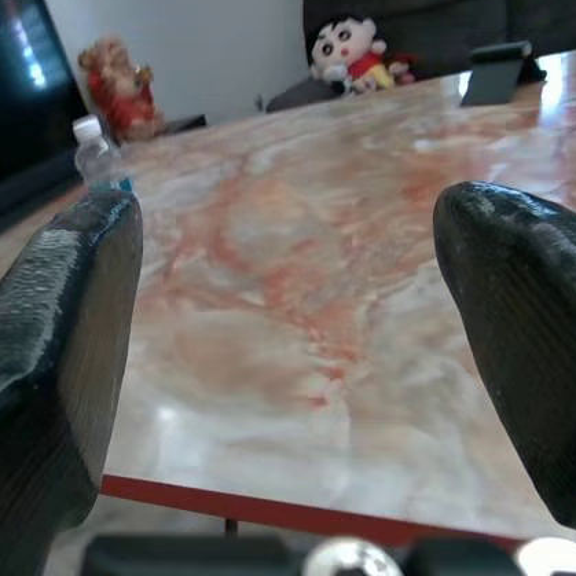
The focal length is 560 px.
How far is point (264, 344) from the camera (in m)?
0.369
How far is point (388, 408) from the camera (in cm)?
28.4
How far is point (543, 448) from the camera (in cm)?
7.1
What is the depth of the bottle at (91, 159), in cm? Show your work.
Real size ≈ 5.1 cm
Edge pixels: (75, 165), (118, 150)
Size in pixels = √((118 − 75)² + (165 − 150)²) = 46 px
Distance = focal length × real size ÷ size in pixels = 560 × 5.1 ÷ 46 = 62.1 cm
